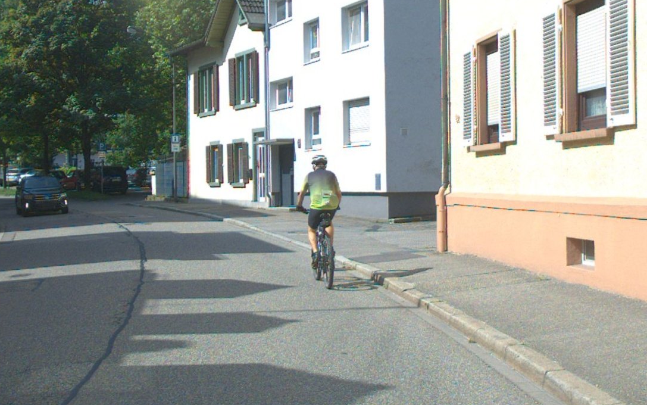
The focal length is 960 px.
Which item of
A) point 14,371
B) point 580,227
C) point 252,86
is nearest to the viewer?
point 14,371

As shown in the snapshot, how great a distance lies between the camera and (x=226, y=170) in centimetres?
4015

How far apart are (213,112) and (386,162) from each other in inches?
610

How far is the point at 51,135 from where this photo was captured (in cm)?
6861

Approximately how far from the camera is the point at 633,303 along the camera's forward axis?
31.7ft

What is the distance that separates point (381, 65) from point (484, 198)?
45.2 ft

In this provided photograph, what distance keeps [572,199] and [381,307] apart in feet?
8.55

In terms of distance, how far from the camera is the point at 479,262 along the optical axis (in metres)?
14.2

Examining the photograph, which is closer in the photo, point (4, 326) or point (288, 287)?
point (4, 326)

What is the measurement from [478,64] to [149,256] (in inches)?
280

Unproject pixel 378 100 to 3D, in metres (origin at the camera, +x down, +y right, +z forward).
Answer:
(-2.86, 1.60, 28.06)

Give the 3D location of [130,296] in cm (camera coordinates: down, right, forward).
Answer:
(114, -245, 1228)

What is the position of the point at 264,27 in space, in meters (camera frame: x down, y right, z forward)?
(-6.21, -2.20, 35.59)

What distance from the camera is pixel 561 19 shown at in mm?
11771

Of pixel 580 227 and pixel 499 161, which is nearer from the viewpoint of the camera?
pixel 580 227

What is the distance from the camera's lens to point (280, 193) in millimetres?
35836

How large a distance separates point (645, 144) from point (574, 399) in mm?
4033

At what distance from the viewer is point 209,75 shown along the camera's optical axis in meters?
42.1

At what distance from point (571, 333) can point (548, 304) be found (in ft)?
5.12

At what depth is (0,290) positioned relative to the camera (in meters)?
14.0

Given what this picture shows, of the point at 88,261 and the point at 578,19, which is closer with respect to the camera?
the point at 578,19

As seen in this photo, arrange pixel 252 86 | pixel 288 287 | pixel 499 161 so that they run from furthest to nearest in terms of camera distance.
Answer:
pixel 252 86 → pixel 499 161 → pixel 288 287

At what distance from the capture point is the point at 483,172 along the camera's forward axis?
15036 millimetres
